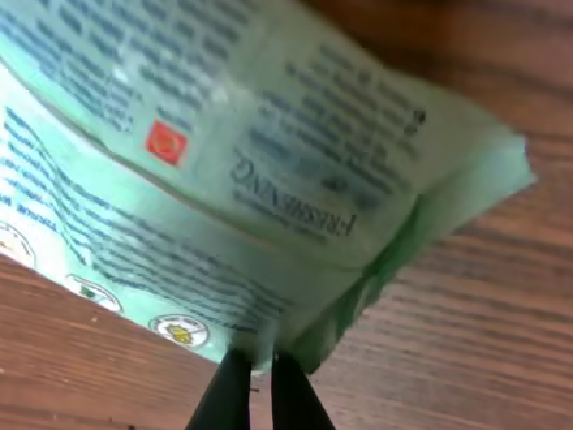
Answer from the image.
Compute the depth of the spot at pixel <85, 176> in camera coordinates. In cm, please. 6.3 centimetres
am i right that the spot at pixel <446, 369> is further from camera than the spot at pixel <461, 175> yes
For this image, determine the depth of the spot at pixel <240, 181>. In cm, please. 6.2 centimetres
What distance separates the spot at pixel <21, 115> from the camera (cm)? 6.0 centimetres
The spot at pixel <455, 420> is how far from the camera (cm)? 11.5 centimetres
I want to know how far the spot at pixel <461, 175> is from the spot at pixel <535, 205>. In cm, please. 2.5 centimetres
